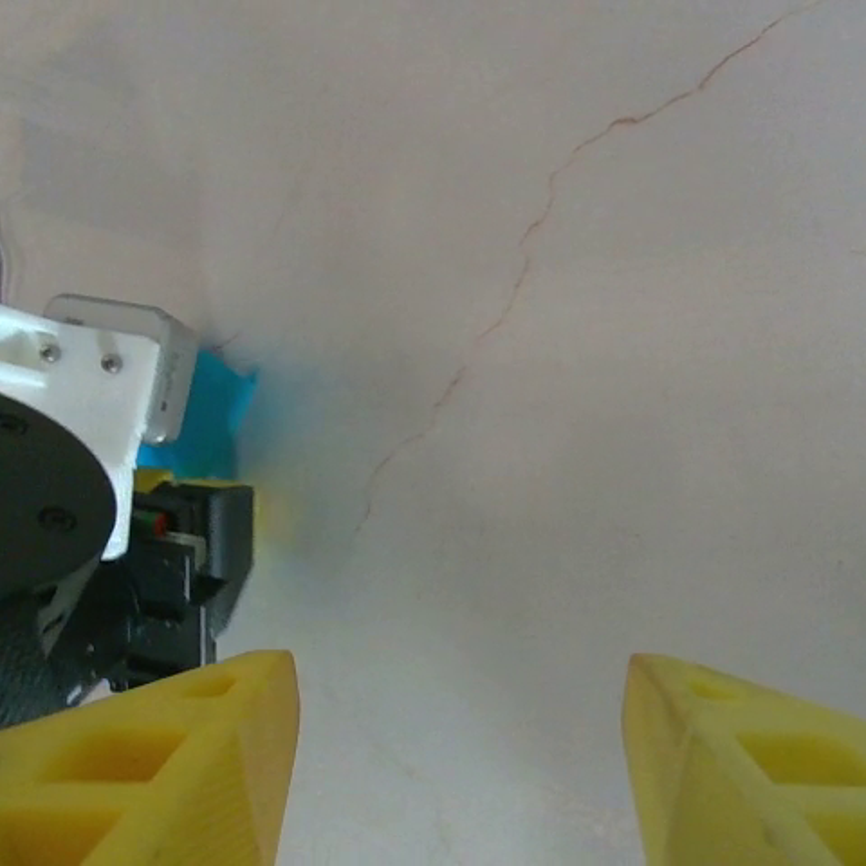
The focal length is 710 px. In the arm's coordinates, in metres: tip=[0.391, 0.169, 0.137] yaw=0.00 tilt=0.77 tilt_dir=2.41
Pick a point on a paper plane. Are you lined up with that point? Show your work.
Paper plane: at (222, 403)
Going straight down, the gripper lands at: (724, 562)
Gap right in the picture ≈ -0.204 m
Gap up in the picture ≈ 0.050 m
Picture right, in the arm's axes = (cos(yaw), sin(yaw)) = (cos(0.00), sin(0.00)) = (1.000, 0.000)
Picture up, in the arm's axes = (-sin(yaw), cos(yaw)) = (0.000, 1.000)
Move = gap right × picture right + gap up × picture up = -0.204 × (1.000, 0.000) + 0.050 × (0.000, 1.000) = (-0.204, 0.050) m
New position = tip + move = (0.391, 0.169) + (-0.204, 0.050) = (0.187, 0.219) m
Distance to move = √((-0.204)² + 0.050²) = 0.210 m
Lined up (within 0.02 m)? 0.210 ≥ 0.02, so no
